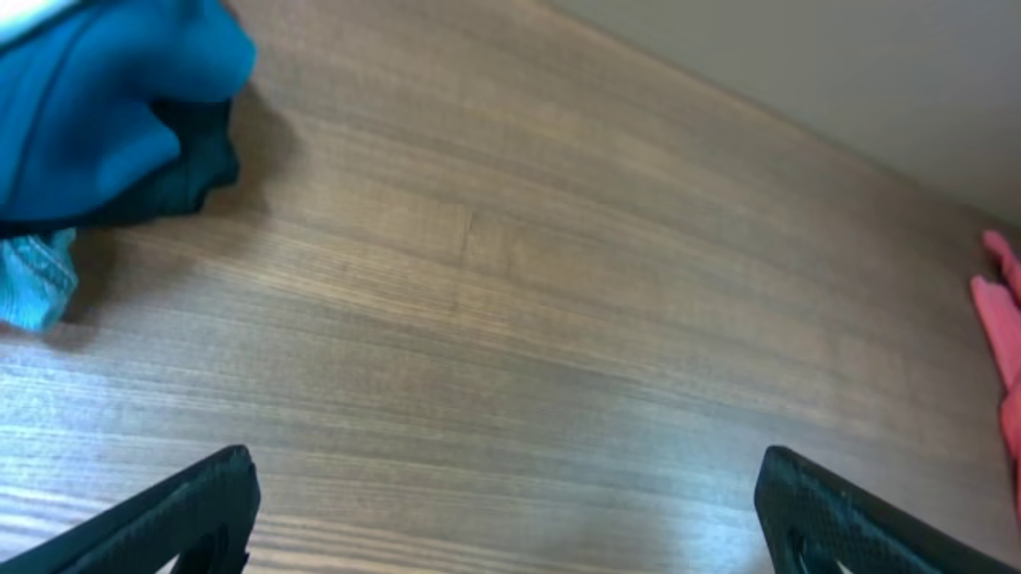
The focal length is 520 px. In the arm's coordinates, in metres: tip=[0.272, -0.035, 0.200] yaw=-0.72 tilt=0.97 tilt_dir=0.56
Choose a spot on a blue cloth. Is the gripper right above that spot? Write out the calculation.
Blue cloth: pixel (37, 270)
Going straight down, the gripper lands at: (348, 516)
Offset right in the picture ≈ -0.153 m
Offset up in the picture ≈ 0.096 m
Picture right, in the arm's axes = (cos(yaw), sin(yaw)) = (cos(-0.72), sin(-0.72)) = (0.752, -0.659)
Picture up, in the arm's axes = (-sin(yaw), cos(yaw)) = (0.659, 0.752)
Move = offset right * picture right + offset up * picture up = -0.153 * (0.752, -0.659) + 0.096 * (0.659, 0.752) = (-0.052, 0.173) m
Goal = tip + move = (0.272, -0.035) + (-0.052, 0.173) = (0.220, 0.138) m
Length of the move = sqrt((-0.052)^2 + 0.173^2) = 0.181 m
Lined up (within 0.02 m)? 0.181 >= 0.02, so no
